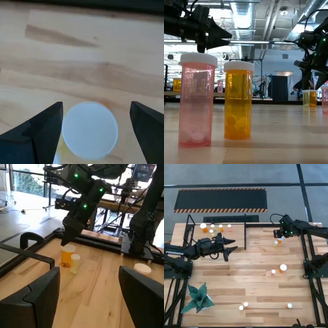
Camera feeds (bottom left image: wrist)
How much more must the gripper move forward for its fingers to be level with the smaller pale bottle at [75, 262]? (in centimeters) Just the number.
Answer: 30.4
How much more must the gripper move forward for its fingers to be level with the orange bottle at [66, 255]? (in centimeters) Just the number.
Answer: 34.0
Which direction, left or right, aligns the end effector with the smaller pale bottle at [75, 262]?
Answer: left
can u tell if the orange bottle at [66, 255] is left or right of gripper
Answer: left
